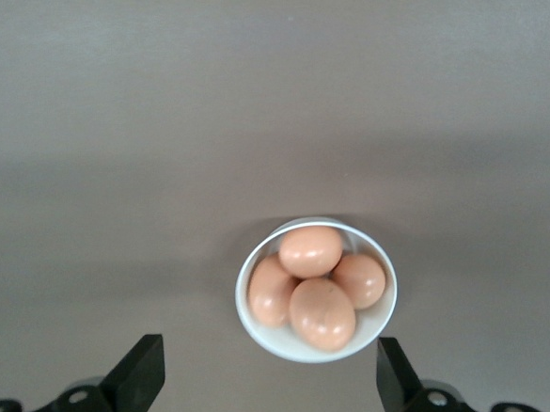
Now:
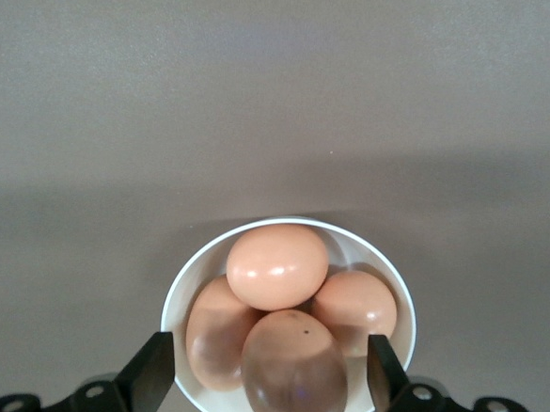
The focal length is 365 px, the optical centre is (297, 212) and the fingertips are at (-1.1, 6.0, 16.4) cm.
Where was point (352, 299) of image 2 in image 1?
[357, 272]
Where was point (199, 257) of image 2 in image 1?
[261, 246]
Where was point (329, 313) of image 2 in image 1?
[343, 279]
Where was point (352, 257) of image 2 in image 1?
[357, 244]
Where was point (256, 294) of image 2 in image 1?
[297, 269]
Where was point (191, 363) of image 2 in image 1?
[254, 309]
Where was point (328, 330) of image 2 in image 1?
[343, 290]
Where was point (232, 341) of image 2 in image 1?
[282, 296]
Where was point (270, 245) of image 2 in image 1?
[307, 238]
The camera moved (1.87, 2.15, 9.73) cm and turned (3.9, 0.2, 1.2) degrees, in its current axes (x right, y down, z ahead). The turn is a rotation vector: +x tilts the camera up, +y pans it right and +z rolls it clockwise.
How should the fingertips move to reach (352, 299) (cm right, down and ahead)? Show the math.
Same point in image 1: (357, 272)
Lens distortion: small
Without the rotation = (357, 272) rotated by (-3.9, -0.2, -1.2) degrees = (358, 297)
Shift in x = 358 - 352 = 6 px, too small to triangulate
Estimated depth ~ 17.0 cm
Right of the camera = (x - centre x) * depth / focal length = (352 - 297) * 17.0 / 365 = 2.6 cm
Down from the camera = (y - centre y) * depth / focal length = (299 - 212) * 17.0 / 365 = 4.1 cm
Offset = (right, down, depth) - fingertips = (2.6, 4.1, 17.0) - (-1.1, 6.0, 16.4) = (3.7, -1.9, 0.6) cm
Between the fingers? maybe
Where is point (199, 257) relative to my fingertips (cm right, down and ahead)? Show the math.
Same point in image 1: (261, 246)
Lens distortion: small
Without the rotation = (261, 246) rotated by (-3.9, -0.2, -1.2) degrees = (260, 272)
Shift in x = 260 - 199 = 61 px
Pixels from centre = 260 - 297 = -37 px
Depth = (focal length * move right - pixels from centre * move ahead) / shift = (365 * 1.87 - (-37) * 9.73) / 61 = (682.55 - (-360.01)) / 61 = 1042.56 / 61 = 17.1 cm
Right of the camera = (x - centre x) * depth / focal length = (199 - 297) * 17.1 / 365 = -4.6 cm
Down from the camera = (y - centre y) * depth / focal length = (257 - 212) * 17.1 / 365 = 2.1 cm
Offset = (right, down, depth) - fingertips = (-4.6, 2.1, 17.1) - (-1.1, 6.0, 16.4) = (-3.5, -3.9, 0.7) cm
Between the fingers? no
